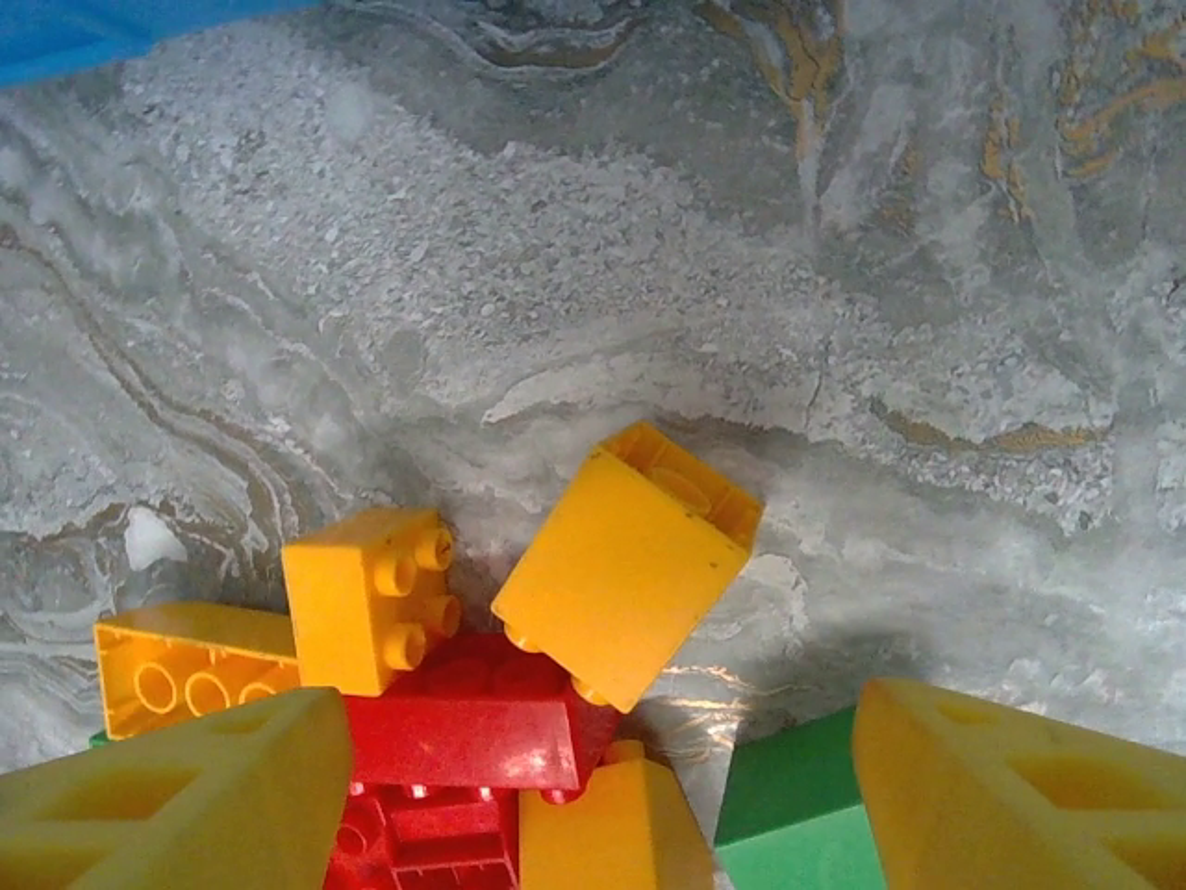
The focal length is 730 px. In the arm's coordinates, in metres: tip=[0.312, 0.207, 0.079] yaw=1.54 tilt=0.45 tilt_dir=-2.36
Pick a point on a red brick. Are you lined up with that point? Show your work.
Red brick: at (464, 724)
Spot straight below the gripper: (663, 629)
Offset right in the image ≈ -0.040 m
Offset up in the image ≈ -0.024 m
Image right, in the arm's axes = (cos(yaw), sin(yaw)) = (cos(1.54), sin(1.54)) = (0.031, 1.000)
Image up, in the arm's axes = (-sin(yaw), cos(yaw)) = (-1.000, 0.031)
Move = offset right · image right + offset up · image up = -0.040 · (0.031, 1.000) + (-0.024) · (-1.000, 0.031) = (0.023, -0.041) m
Target = tip + move = (0.312, 0.207) + (0.023, -0.041) = (0.335, 0.166) m
Length of the move = √(0.023² + (-0.041)²) = 0.047 m
Lined up (within 0.02 m)? 0.047 ≥ 0.02, so no
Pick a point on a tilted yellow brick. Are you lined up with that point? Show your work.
Tilted yellow brick: at (627, 562)
Spot straight below the gripper: (663, 629)
Offset right in the image ≈ -0.006 m
Offset up in the image ≈ 0.011 m
Image right, in the arm's axes = (cos(yaw), sin(yaw)) = (cos(1.54), sin(1.54)) = (0.031, 1.000)
Image up, in the arm's axes = (-sin(yaw), cos(yaw)) = (-1.000, 0.031)
Move = offset right · image right + offset up · image up = -0.006 · (0.031, 1.000) + 0.011 · (-1.000, 0.031) = (-0.011, -0.006) m
Target = tip + move = (0.312, 0.207) + (-0.011, -0.006) = (0.301, 0.201) m
Length of the move = √((-0.011)² + (-0.006)²) = 0.013 m
Lined up (within 0.02 m)? 0.013 < 0.02, so yes
